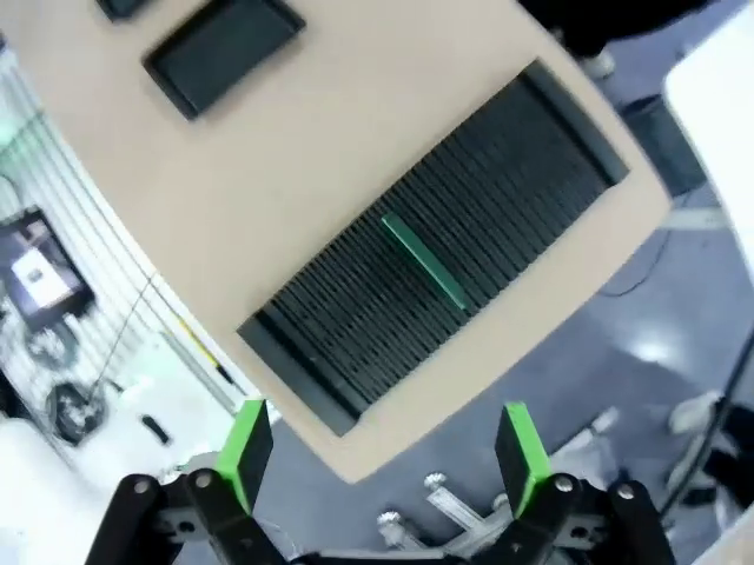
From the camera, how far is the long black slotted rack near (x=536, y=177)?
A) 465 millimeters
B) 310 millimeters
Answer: A) 465 millimeters
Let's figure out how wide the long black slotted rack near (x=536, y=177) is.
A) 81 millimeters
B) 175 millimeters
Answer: B) 175 millimeters
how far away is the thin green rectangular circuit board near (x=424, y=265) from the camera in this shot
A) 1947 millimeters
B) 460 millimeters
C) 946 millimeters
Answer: B) 460 millimeters
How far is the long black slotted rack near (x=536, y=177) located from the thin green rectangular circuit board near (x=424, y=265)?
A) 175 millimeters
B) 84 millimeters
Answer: A) 175 millimeters
